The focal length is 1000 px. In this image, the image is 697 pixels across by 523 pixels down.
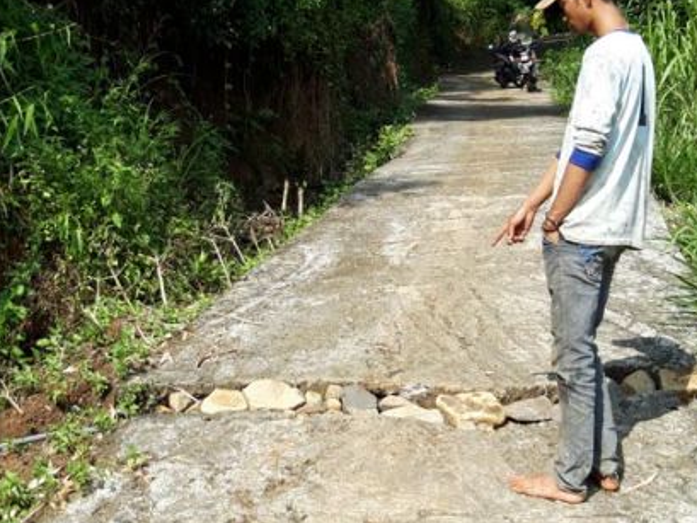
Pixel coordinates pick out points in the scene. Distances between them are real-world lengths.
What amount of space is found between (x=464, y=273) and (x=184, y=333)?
1505 mm

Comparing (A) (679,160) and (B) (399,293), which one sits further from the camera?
(A) (679,160)

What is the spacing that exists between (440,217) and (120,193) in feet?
7.54

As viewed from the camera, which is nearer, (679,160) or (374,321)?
(374,321)

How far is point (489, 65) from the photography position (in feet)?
73.8

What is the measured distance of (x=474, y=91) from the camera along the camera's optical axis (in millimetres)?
16562

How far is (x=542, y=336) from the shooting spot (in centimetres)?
418

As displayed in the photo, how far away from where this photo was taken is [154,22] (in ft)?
22.3

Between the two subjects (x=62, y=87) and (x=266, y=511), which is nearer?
(x=266, y=511)

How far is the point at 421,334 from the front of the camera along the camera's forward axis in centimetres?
426

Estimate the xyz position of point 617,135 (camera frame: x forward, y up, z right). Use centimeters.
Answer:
(277, 35, 76)

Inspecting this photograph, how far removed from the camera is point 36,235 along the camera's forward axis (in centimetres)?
445

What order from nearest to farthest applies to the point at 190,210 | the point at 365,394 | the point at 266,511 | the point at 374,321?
the point at 266,511, the point at 365,394, the point at 374,321, the point at 190,210

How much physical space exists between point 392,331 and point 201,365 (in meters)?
0.82

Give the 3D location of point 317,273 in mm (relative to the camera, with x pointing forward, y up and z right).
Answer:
(5246, -62, -159)

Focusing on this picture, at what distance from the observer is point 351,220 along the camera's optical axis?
6.47 m

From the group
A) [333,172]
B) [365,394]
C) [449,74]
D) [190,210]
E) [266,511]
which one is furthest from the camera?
[449,74]

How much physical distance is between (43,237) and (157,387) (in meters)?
1.07

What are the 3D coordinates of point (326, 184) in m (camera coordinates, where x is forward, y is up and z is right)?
(8.94, 0.68, -0.20)

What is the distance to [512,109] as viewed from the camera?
42.8 feet

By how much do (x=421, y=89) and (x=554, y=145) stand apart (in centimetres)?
737

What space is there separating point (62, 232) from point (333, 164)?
17.6ft

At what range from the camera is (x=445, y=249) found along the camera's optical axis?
5600 millimetres
